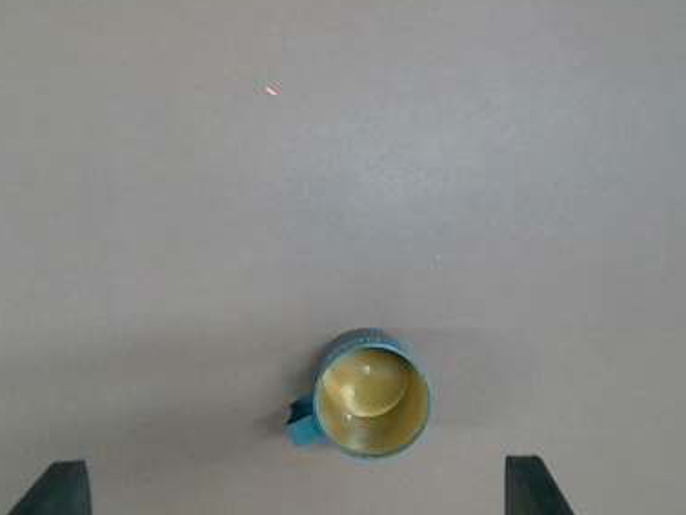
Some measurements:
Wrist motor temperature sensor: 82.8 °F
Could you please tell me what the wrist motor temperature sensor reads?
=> The wrist motor temperature sensor reads 82.8 °F.
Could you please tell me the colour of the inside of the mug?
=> The inside of the mug is yellow.
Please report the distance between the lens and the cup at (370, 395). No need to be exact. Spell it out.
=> Fifty-eight centimetres
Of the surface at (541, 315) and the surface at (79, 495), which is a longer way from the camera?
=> The surface at (541, 315)
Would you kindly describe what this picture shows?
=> The picture shows a blue mug with a yellow interior on a plain grey surface, with two dark gripper fingers visible at the bottom edge.
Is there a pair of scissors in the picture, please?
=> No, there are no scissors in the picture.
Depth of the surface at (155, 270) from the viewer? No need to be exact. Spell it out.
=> Fifty-eight centimetres
